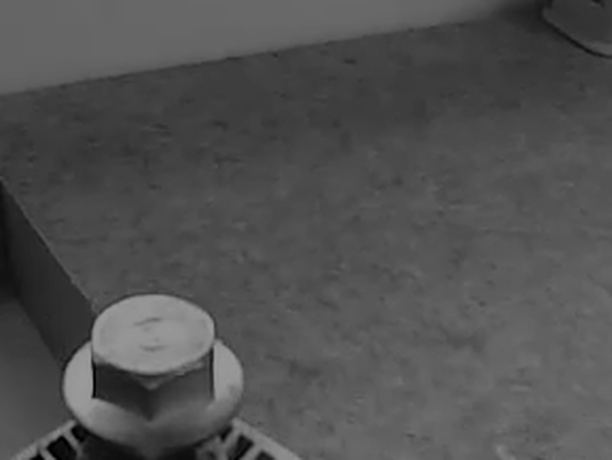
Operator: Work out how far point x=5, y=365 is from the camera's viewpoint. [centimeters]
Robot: Roughly 35.7 cm.
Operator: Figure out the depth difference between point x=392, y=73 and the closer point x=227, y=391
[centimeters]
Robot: Close to 50.2 cm.
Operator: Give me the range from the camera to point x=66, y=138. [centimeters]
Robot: It's 49.3 cm away.
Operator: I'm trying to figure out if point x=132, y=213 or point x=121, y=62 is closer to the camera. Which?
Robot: Closer: point x=132, y=213
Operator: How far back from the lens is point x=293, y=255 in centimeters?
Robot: Estimated at 44.9 cm.
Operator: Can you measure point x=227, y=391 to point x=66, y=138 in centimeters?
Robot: About 40.1 cm.
